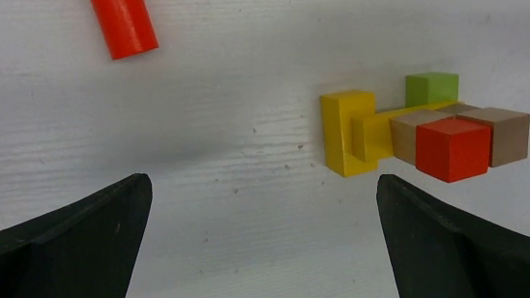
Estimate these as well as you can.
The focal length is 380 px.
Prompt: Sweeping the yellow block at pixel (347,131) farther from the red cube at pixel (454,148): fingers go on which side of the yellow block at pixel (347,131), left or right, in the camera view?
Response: Right

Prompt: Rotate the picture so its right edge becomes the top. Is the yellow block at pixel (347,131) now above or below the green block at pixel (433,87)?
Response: Below

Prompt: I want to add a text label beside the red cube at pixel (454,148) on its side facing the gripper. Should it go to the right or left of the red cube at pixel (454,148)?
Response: Left

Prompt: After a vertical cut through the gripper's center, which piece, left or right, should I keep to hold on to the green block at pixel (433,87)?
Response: Right

